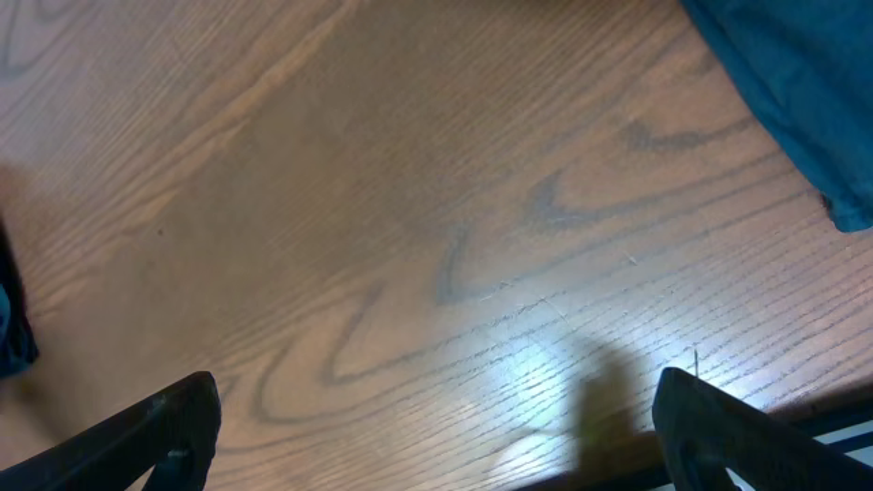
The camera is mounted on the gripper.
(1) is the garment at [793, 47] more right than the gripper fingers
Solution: Yes.
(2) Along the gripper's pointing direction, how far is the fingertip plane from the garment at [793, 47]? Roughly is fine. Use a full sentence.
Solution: In the pointing direction, the distance still to close between the jaws and the garment at [793, 47] is 7 inches.
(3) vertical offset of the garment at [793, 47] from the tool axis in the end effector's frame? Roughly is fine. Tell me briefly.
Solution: The gripper should go 3 inches up.
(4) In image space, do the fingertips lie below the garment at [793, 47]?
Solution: Yes.
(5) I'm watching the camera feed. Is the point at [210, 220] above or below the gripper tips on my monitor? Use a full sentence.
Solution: In the picture, the point at [210, 220] is above the gripper tips.
